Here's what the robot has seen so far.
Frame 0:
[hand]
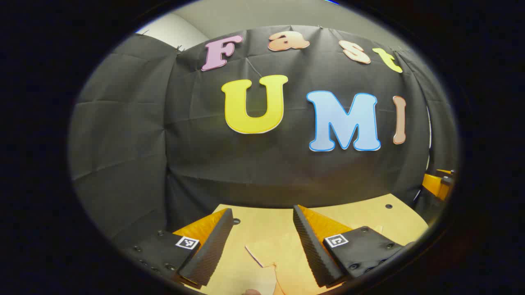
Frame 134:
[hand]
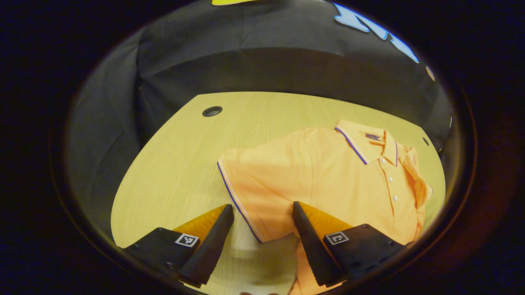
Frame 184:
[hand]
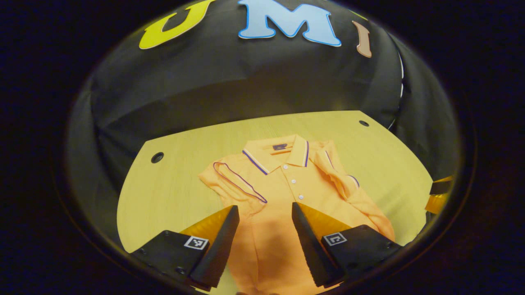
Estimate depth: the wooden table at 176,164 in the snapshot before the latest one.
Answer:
192 millimetres
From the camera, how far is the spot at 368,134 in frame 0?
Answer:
554 millimetres
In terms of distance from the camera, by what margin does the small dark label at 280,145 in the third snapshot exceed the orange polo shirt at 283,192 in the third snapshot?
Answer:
108 millimetres
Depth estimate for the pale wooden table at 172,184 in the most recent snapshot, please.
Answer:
270 millimetres
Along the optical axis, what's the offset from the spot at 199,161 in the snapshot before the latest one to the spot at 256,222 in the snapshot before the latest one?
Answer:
-69 millimetres
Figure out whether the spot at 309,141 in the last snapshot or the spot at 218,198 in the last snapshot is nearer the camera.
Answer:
the spot at 218,198 in the last snapshot
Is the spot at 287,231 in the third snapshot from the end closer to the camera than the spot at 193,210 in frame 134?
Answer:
nope
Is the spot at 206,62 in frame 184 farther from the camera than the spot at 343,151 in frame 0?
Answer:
nope
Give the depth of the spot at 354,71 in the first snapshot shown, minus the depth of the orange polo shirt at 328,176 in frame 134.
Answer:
395 millimetres
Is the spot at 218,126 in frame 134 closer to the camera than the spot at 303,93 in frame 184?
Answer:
yep
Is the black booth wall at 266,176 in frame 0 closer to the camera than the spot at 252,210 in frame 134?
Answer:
nope
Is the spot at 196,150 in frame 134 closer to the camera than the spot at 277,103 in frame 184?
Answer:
yep
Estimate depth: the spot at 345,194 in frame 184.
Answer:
217 millimetres
